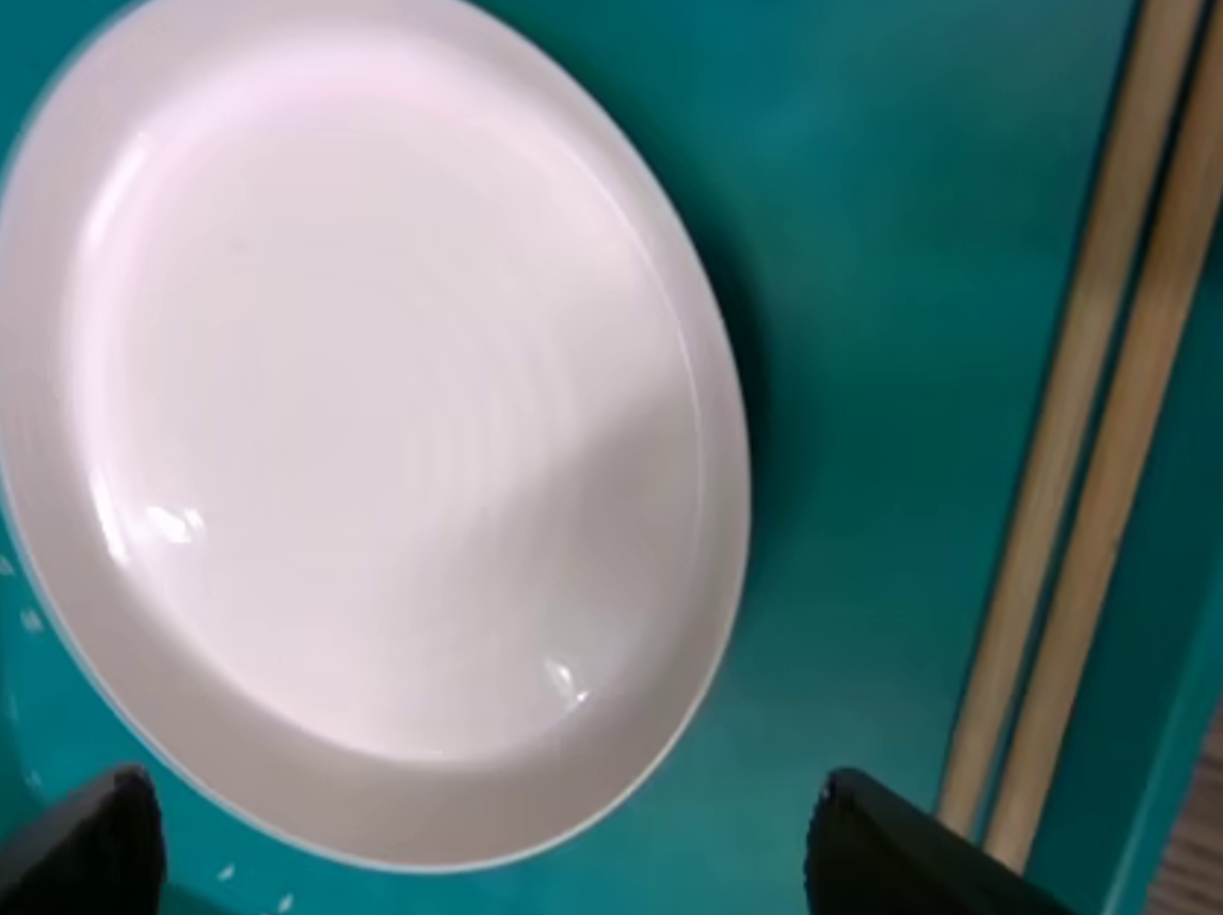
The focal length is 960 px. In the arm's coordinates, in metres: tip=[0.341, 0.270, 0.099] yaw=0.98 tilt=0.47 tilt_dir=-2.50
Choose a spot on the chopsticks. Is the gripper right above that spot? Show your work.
Chopsticks: pixel (1139, 394)
Spot straight below the gripper: (704, 531)
Gap right in the picture: about 0.064 m
Gap up in the picture: about 0.032 m
Picture right, in the arm's axes = (cos(yaw), sin(yaw)) = (cos(0.98), sin(0.98)) = (0.557, 0.830)
Picture up, in the arm's axes = (-sin(yaw), cos(yaw)) = (-0.830, 0.557)
Move = gap right * picture right + gap up * picture up = 0.064 * (0.557, 0.830) + 0.032 * (-0.830, 0.557) = (0.009, 0.071) m
Goal = tip + move = (0.341, 0.270) + (0.009, 0.071) = (0.350, 0.341) m
Distance to move = sqrt(0.009^2 + 0.071^2) = 0.072 m
Lined up (within 0.02 m)? 0.072 >= 0.02, so no
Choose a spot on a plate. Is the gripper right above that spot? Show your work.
Plate: pixel (356, 385)
Spot straight below the gripper: (704, 531)
Gap right in the picture: about -0.077 m
Gap up in the picture: about 0.021 m
Picture right, in the arm's axes = (cos(yaw), sin(yaw)) = (cos(0.98), sin(0.98)) = (0.557, 0.830)
Picture up, in the arm's axes = (-sin(yaw), cos(yaw)) = (-0.830, 0.557)
Move = gap right * picture right + gap up * picture up = -0.077 * (0.557, 0.830) + 0.021 * (-0.830, 0.557) = (-0.060, -0.052) m
Goal = tip + move = (0.341, 0.270) + (-0.060, -0.052) = (0.281, 0.218) m
Distance to move = sqrt((-0.060)^2 + (-0.052)^2) = 0.079 m
Lined up (within 0.02 m)? 0.079 >= 0.02, so no
